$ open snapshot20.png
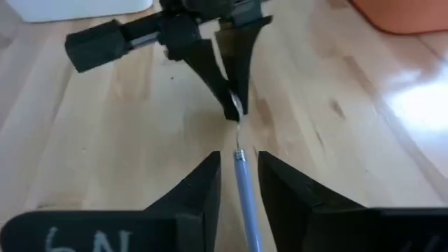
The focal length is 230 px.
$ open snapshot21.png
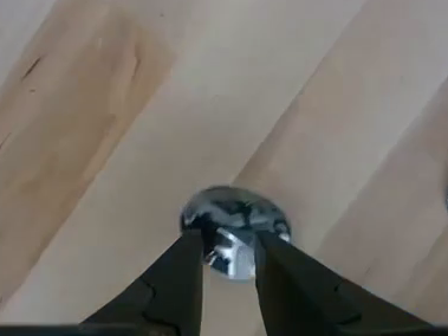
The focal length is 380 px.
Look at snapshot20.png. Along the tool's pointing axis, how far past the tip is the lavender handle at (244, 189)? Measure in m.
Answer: 0.030 m.
